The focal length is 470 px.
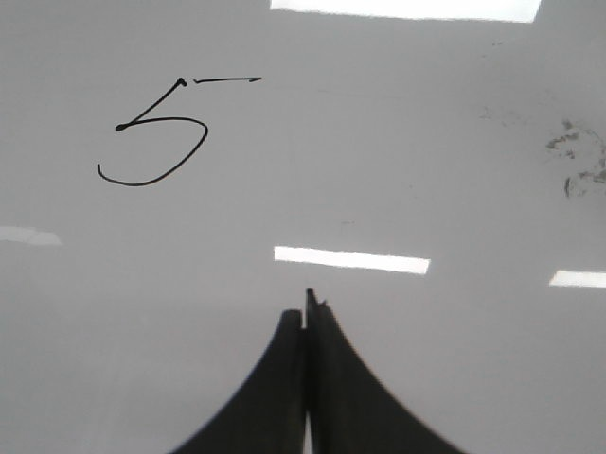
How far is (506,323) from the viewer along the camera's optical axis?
0.325 metres

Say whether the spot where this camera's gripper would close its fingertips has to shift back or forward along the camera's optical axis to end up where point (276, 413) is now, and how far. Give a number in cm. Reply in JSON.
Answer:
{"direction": "back", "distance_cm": 4.6}

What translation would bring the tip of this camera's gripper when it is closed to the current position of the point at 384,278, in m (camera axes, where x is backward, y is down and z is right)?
(-0.214, 0.012, 0.057)

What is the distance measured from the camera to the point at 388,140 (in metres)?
0.344

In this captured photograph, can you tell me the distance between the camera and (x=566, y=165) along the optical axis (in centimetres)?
33.7

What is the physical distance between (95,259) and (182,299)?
0.229 feet

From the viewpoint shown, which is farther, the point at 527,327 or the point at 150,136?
the point at 150,136

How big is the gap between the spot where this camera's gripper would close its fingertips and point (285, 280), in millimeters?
217

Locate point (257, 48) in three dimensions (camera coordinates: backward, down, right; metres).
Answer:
(-0.355, -0.127, -0.033)

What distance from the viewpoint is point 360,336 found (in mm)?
326

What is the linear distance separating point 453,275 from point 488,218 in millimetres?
48

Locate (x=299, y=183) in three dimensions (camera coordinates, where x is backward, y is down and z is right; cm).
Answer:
(-34.2, -2.4, 0.0)

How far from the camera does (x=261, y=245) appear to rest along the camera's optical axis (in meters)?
0.336

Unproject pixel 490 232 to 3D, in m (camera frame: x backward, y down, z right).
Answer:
(-0.333, 0.011, 0.135)

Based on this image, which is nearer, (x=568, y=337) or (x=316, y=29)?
(x=568, y=337)

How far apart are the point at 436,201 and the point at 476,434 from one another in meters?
0.160

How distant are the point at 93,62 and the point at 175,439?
281mm

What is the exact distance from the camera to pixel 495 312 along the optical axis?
32.6cm

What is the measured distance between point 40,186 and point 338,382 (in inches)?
13.22

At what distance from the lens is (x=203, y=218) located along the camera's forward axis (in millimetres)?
340

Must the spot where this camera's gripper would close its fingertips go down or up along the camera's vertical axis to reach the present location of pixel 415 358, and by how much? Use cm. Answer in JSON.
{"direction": "down", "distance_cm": 6.7}

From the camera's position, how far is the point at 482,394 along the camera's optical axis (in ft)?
1.046

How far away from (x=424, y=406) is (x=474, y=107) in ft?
0.706

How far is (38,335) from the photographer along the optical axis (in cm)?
33.1
